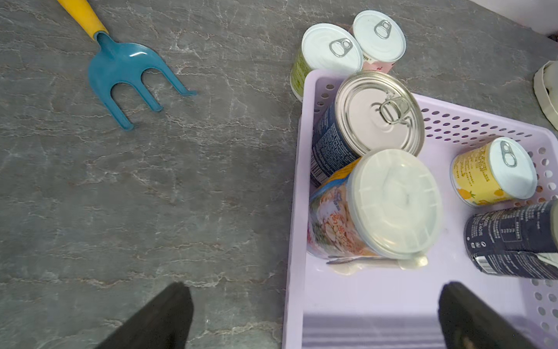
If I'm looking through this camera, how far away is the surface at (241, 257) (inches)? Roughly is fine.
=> Approximately 11 in
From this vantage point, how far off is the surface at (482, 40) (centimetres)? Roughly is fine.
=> Approximately 44 cm
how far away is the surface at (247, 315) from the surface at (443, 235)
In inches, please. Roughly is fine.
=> Approximately 10 in
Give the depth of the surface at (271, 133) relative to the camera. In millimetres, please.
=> Approximately 309 mm
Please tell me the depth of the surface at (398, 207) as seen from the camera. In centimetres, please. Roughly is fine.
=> Approximately 16 cm
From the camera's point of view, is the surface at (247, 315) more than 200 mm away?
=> Yes
